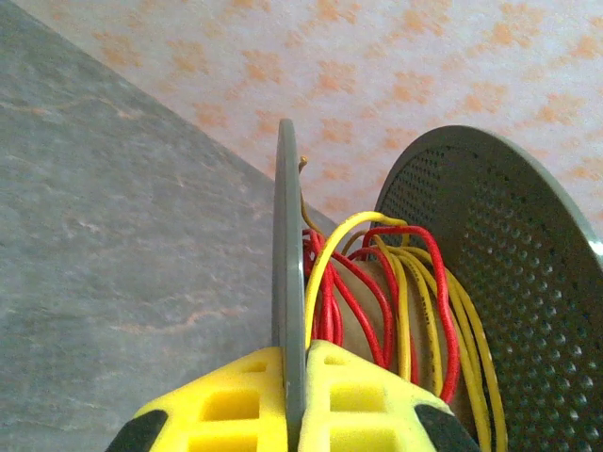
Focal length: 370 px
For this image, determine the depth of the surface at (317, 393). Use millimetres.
~68 mm
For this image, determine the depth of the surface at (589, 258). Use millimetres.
~93 mm
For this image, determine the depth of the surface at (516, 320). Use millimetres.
~117 mm
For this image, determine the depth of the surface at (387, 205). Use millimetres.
~210 mm
